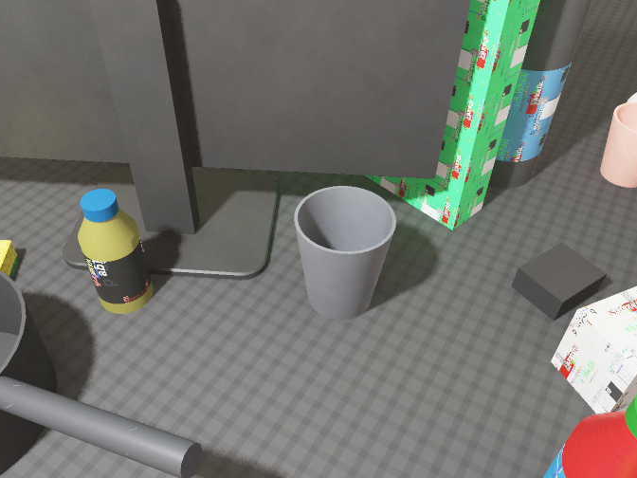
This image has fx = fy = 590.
1. Figure out whether the cup @ (635, 148) or the block @ (557, 281) is nearer the camera.
the block
2. Could you estimate how far the monitor @ (177, 101) is from the camera?
~544mm
3. Which of the two, point (76, 289) or point (396, 47), is further from the camera?
point (76, 289)
4. Can you tell how far point (127, 200) is from the camera?
~681mm
5. Please tell me the depth of point (43, 166) as seen from the camera.
~741mm
6. I need to know if point (166, 60) is closer than 700mm to the camera. Yes or no?
yes
7. As seen in the photo, which lies farther from the camera: point (498, 179) or point (528, 470)?
point (498, 179)
8. I want to know how far the block @ (557, 281) is from the cup @ (635, 148).
~223mm
